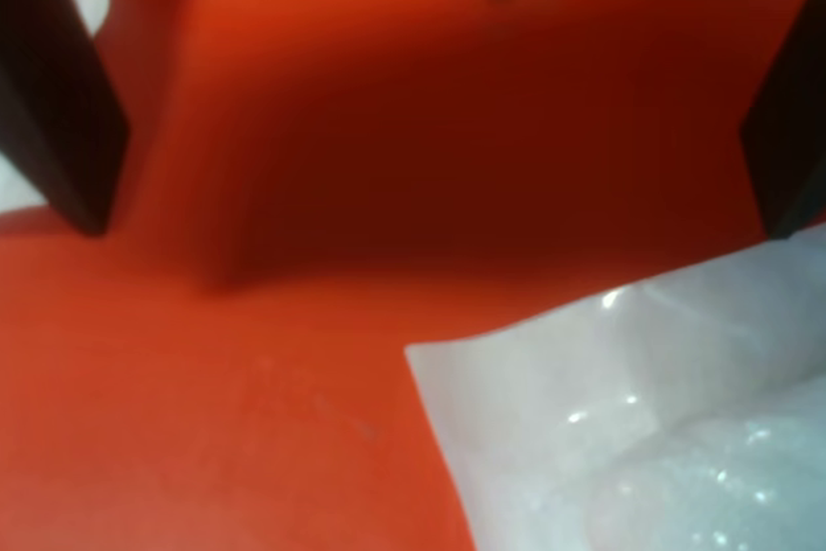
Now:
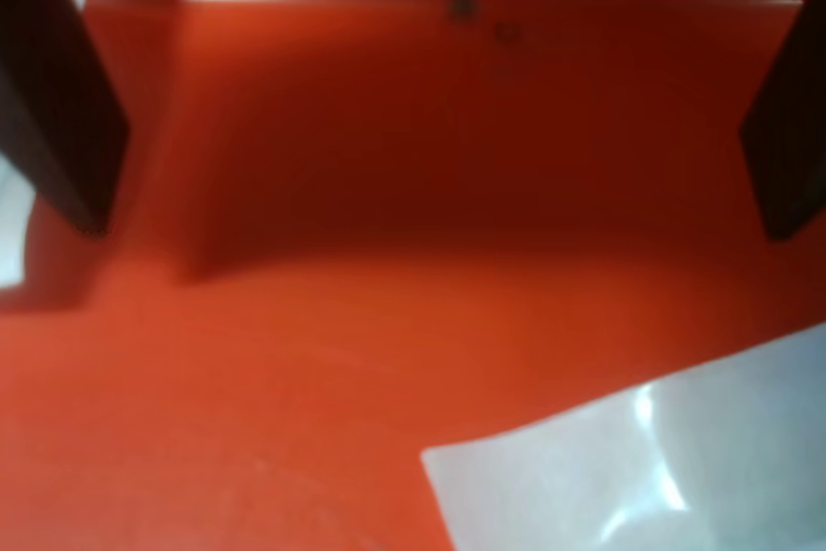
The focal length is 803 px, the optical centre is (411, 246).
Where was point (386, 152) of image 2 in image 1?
[385, 97]
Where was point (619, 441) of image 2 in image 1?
[582, 339]
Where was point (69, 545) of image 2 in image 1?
[94, 421]
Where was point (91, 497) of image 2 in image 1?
[114, 382]
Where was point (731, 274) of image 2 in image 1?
[694, 204]
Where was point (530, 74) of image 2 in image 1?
[520, 30]
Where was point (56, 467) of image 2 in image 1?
[83, 357]
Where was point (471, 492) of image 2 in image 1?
[449, 380]
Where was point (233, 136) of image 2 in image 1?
[245, 81]
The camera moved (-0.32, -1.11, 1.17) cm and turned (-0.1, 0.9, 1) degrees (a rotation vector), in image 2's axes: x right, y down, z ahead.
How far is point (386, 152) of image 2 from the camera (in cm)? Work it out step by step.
In image 1: (385, 97)
Lens distortion: small
Corrected for the turn = (385, 97) rotated by (0.1, -0.9, -1) degrees = (370, 96)
Disparity in y = 96 − 152 = -56 px
Pixels from centre = 96 − 246 = -150 px
Depth = (focal length × move down − pixels from centre × move ahead) / disparity = (803 × (-1.11) − (-150) × 1.17) / (-56) = (-891.33 − (-175.5)) / (-56) = -715.83 / (-56) = 12.8 cm
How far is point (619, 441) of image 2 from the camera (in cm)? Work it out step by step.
In image 1: (582, 339)
Lens distortion: small
Corrected for the turn = (582, 339) rotated by (0.1, -0.9, -1) degrees = (570, 334)
Disparity in y = 334 − 441 = -107 px
Pixels from centre = 334 − 246 = 88 px
Depth = (focal length × move down − pixels from centre × move ahead) / disparity = (803 × (-1.11) − 88 × 1.17) / (-107) = (-891.33 − 102.96) / (-107) = -994.29 / (-107) = 9.3 cm
